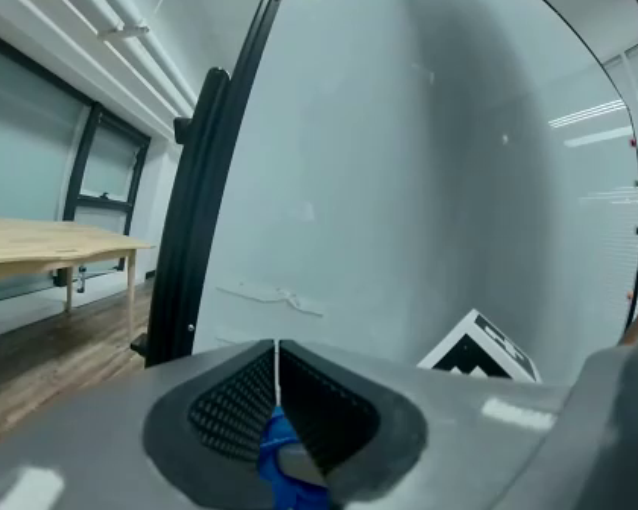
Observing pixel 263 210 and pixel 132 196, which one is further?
pixel 132 196

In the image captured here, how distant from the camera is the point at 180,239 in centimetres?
15.8

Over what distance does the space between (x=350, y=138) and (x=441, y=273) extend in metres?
0.18

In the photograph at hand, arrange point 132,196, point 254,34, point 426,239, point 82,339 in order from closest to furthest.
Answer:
point 254,34, point 426,239, point 82,339, point 132,196

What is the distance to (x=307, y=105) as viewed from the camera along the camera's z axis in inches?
7.10

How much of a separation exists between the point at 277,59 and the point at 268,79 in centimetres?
2.4

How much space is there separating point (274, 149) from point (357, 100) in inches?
3.82

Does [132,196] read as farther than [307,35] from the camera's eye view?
Yes

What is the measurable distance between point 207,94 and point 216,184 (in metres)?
0.08

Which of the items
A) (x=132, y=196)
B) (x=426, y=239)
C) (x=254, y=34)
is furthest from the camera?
(x=132, y=196)

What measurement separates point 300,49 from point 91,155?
266.4cm

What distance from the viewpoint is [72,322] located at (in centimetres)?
121.2

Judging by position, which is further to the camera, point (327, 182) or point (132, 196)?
point (132, 196)

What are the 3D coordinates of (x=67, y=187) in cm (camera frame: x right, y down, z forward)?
(-229.5, -55.9, 128.3)

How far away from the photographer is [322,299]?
219 mm

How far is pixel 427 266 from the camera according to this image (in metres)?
0.25

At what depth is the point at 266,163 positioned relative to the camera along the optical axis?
179mm

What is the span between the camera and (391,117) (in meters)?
0.20

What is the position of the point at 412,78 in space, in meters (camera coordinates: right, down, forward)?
(0.109, -0.184, 0.202)

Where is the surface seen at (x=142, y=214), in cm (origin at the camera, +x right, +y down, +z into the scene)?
(-228.6, -47.8, 239.7)

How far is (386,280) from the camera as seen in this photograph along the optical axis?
0.24m

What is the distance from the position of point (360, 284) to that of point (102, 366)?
72.77 inches

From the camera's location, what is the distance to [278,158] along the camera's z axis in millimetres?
181
